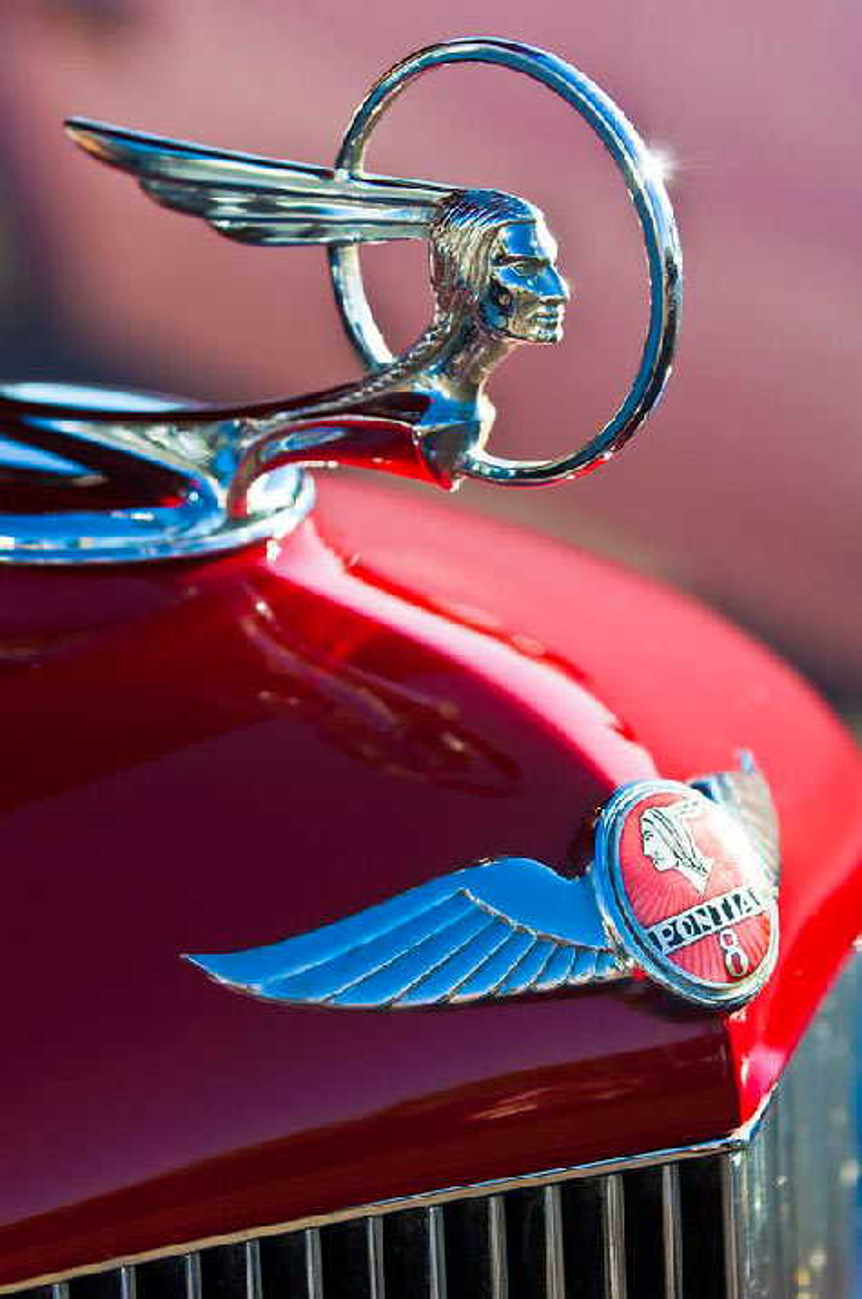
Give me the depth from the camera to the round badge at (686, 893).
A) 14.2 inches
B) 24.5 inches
B
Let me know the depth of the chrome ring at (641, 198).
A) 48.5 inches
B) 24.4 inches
B
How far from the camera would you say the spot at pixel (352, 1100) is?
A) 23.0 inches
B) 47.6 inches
A
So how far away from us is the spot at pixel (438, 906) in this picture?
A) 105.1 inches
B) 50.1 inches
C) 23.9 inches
C
